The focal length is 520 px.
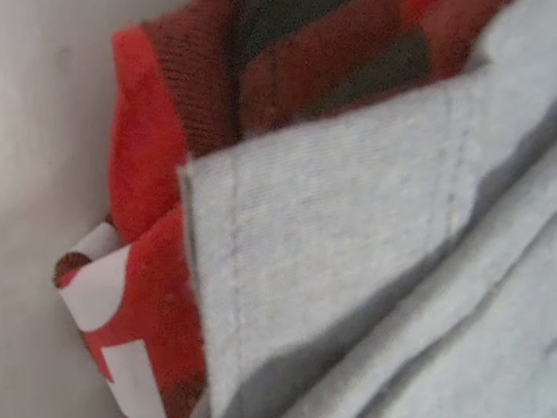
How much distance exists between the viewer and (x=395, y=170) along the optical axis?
0.261ft

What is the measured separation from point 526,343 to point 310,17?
8.2cm

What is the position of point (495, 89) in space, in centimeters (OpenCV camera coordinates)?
(2.8, -1.5, 9.0)

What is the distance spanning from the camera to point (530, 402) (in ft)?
0.501

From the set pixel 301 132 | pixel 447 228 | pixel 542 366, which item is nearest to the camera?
pixel 301 132

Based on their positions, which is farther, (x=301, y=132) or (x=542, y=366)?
(x=542, y=366)

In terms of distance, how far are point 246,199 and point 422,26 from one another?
0.144 feet

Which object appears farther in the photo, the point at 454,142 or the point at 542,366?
the point at 542,366

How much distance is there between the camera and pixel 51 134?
9.4 cm

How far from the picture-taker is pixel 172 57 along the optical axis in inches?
3.41

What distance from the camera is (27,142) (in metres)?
0.090

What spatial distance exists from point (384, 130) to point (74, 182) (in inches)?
2.26

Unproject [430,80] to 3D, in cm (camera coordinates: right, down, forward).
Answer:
(2.0, -1.7, 9.0)

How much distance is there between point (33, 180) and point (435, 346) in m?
0.076

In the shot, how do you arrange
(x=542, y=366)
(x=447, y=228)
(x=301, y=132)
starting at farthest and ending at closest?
(x=542, y=366)
(x=447, y=228)
(x=301, y=132)

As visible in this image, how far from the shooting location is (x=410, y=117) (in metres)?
0.079

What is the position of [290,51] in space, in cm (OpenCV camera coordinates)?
(0.1, -2.2, 8.9)

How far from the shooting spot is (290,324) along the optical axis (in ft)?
0.247

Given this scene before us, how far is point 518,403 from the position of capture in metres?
0.143

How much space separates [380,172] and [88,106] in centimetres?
5.6

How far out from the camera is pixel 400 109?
0.078m

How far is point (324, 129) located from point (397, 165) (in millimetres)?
14
